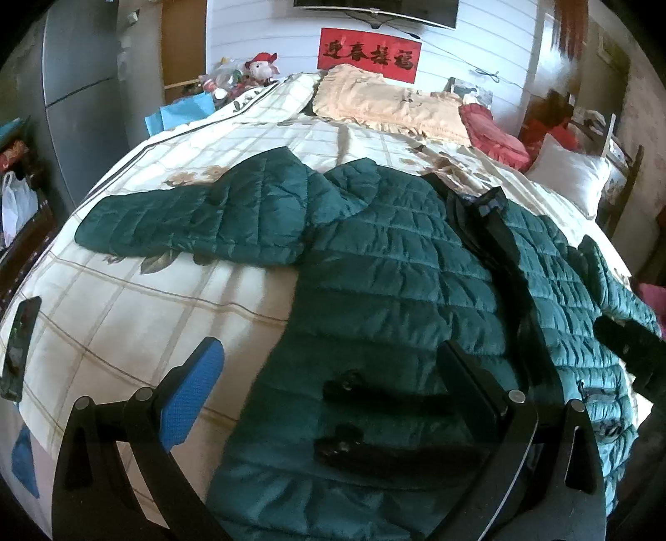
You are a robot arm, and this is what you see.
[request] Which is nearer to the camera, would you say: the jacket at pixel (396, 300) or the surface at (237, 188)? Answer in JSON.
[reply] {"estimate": "jacket at pixel (396, 300)"}
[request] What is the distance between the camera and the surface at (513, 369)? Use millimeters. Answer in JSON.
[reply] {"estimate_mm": 161}
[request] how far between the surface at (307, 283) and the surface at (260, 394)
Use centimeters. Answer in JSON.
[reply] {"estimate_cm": 10.5}
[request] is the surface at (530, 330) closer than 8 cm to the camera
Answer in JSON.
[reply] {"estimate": false}
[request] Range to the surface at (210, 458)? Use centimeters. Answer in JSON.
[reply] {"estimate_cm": 13.4}
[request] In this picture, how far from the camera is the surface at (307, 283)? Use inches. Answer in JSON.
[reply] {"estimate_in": 8.8}
